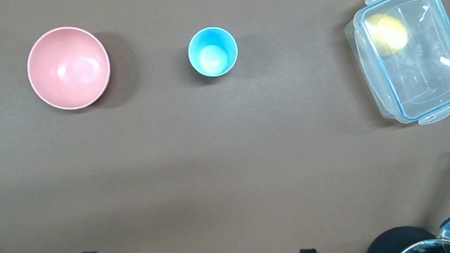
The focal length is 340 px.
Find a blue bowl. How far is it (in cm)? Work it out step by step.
Location: (212, 49)
Edges: (213, 27), (213, 76)
Span in the image = 76 - 27 = 49 px
Physical span ~ 8.6 cm
Distance = focal length * physical span / span in the image = 340 * 8.6 / 49 = 59.7 cm
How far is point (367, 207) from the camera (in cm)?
62.3
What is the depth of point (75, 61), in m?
0.59
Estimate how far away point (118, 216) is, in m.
0.61
